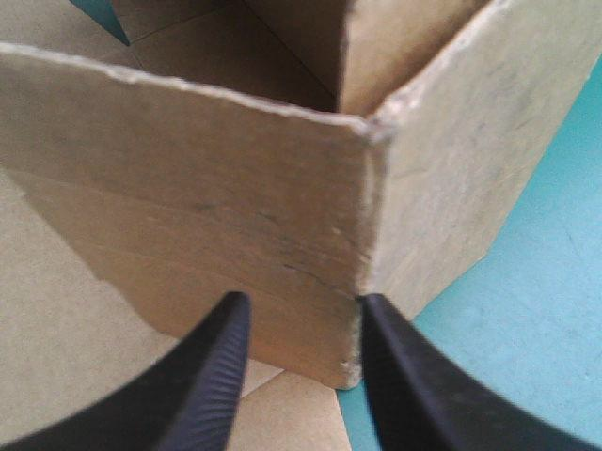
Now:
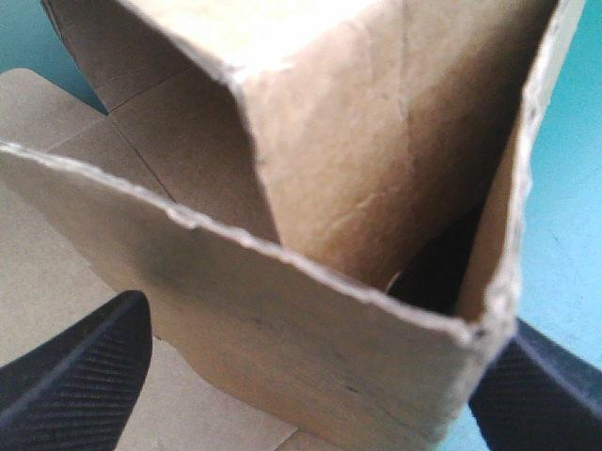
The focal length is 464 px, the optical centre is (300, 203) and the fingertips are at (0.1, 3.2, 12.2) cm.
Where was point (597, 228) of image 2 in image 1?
out of view
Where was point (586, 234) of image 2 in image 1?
[599, 237]
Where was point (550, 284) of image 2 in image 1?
[559, 279]
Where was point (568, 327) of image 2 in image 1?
[571, 323]
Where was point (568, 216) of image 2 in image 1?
[584, 217]
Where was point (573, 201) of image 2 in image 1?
[589, 202]
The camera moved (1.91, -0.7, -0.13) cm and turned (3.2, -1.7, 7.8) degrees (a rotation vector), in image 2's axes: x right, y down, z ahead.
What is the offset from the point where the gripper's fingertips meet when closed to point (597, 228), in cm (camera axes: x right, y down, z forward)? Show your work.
In image 1: out of view, so can't triangulate
Depth ≈ 24.8 cm
Right of the camera ≈ 15.7 cm
Down from the camera ≈ 1.3 cm
From the fingertips = (right, down, depth) - fingertips = (15.7, 1.3, 24.8) - (0.1, 3.2, 12.2) = (15.6, -1.9, 12.6) cm
Would closing now pinch that exact spot? no
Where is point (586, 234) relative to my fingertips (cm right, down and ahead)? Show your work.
In image 1: (599, 237)
Lens distortion: small
Corrected for the turn = (599, 237) rotated by (-3.2, 1.7, -7.8) degrees = (624, 221)
Disparity in x = 624 - 586 = 38 px
Pixels from centre = 624 - 300 = 324 px
Depth = (focal length × move right - pixels from centre × move ahead) / disparity = (464 × 1.91 - 324 × (-0.13)) / 38 = (886.24 - (-42.12)) / 38 = 928.36 / 38 = 24.4 cm
Right of the camera = (x - centre x) × depth / focal length = (586 - 300) × 24.4 / 464 = 15.0 cm
Down from the camera = (y - centre y) × depth / focal length = (234 - 203) × 24.4 / 464 = 1.6 cm
From the fingertips = (right, down, depth) - fingertips = (15.0, 1.6, 24.4) - (0.1, 3.2, 12.2) = (14.9, -1.6, 12.2) cm
Would closing now pinch that exact spot? no
